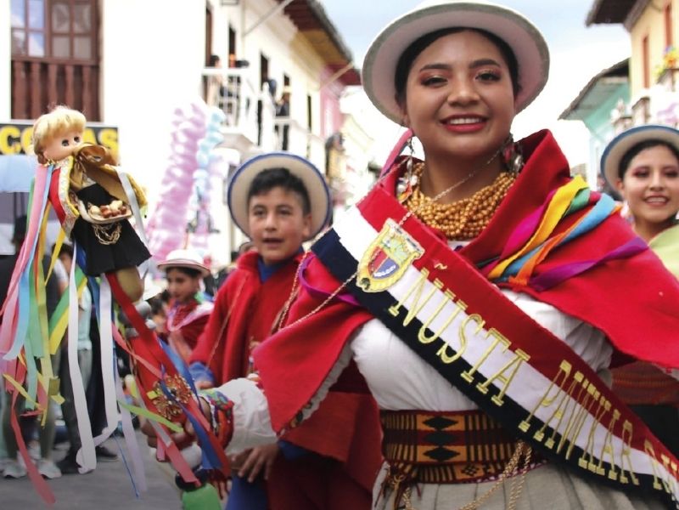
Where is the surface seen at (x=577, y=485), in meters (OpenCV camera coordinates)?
(0.55, 0.54, 2.58)

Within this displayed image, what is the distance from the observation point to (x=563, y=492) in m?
2.57

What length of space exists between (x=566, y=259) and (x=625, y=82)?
33.3 meters

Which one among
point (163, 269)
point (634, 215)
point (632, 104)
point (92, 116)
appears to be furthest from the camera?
point (632, 104)

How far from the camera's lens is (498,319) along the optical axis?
2.61 metres

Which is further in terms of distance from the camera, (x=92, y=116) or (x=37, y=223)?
(x=92, y=116)

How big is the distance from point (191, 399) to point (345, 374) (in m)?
0.44

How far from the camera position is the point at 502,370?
2605 mm

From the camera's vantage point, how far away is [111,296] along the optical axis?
9.25 ft

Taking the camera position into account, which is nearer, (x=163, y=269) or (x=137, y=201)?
(x=137, y=201)

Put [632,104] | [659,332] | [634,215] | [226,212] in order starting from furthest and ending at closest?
1. [632,104]
2. [226,212]
3. [634,215]
4. [659,332]

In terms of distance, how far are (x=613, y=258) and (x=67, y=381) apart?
1.71 meters

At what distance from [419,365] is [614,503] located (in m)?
0.55

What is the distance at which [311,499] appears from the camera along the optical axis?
14.1ft

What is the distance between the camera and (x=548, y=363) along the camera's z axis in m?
2.59

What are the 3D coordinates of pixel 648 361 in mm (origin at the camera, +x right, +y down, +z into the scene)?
(702, 242, 2520)

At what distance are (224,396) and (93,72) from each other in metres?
15.1

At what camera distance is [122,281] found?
2822 mm

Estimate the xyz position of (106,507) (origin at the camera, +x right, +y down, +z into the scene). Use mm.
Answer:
(-1486, 1610, 7086)

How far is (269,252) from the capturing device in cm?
489

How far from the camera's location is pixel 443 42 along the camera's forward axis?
2.84 m

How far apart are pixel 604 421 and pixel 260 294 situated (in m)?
2.50

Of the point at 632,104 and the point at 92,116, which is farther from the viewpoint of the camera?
the point at 632,104
